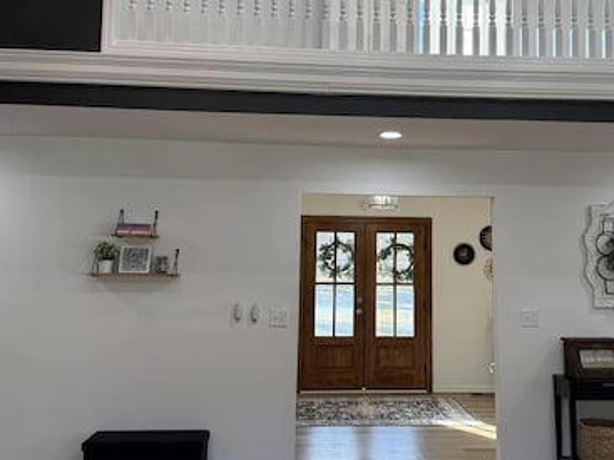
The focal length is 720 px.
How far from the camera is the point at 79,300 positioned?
5.23 metres

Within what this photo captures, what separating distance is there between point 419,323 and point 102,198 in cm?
497

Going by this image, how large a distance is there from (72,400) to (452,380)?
5.14 meters

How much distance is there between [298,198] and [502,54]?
1843mm

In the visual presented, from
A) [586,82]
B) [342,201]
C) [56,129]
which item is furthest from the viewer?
[342,201]

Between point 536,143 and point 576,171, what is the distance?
0.64 metres

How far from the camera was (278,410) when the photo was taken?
17.1 ft

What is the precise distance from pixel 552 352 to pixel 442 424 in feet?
7.13

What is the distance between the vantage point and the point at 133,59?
4017mm

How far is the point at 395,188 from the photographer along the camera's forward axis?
528cm

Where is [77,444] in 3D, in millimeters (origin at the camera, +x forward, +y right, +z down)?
(5163, -1534, 1439)

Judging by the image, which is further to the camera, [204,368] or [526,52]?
[204,368]

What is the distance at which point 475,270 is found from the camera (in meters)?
9.06

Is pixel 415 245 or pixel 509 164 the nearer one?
pixel 509 164

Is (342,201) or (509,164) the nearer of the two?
(509,164)

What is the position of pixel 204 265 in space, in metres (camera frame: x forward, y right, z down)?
(5.27, -0.72, 0.24)

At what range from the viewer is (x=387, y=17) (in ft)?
13.6

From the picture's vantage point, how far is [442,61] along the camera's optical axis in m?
4.05

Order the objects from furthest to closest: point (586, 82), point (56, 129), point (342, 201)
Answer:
point (342, 201) → point (56, 129) → point (586, 82)

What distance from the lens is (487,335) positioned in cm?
899

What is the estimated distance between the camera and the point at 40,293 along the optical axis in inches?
206

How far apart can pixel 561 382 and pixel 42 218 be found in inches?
150

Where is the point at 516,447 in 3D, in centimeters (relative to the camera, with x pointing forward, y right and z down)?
(517, 150, 156)
